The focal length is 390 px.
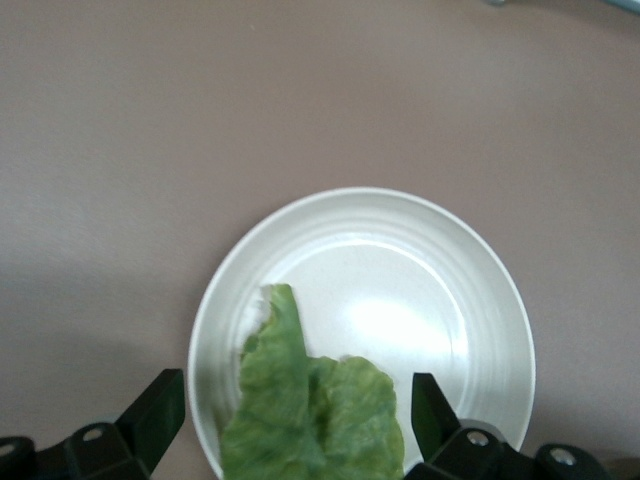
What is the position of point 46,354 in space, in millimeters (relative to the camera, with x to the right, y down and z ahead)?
(-153, 61, 213)

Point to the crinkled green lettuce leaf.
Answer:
[311, 410]

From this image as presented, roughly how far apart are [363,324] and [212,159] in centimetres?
14.0

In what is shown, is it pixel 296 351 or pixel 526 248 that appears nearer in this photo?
pixel 296 351

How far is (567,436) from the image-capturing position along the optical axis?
0.25 m

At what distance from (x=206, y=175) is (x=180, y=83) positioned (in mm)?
64

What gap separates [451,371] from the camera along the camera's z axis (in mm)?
243

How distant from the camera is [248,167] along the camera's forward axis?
248 mm

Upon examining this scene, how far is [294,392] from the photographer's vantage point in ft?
0.69

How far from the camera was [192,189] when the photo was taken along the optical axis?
240 mm

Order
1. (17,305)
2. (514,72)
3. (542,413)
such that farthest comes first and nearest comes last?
(514,72) → (542,413) → (17,305)

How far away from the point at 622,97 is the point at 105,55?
37.8cm

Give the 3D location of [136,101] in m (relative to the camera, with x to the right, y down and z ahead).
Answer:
(-0.118, -0.090, 0.243)

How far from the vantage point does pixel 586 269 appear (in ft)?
0.90

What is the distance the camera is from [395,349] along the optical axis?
0.24 meters

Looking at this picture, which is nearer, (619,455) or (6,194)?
(6,194)

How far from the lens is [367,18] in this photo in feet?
0.91

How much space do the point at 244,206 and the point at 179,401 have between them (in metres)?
0.13
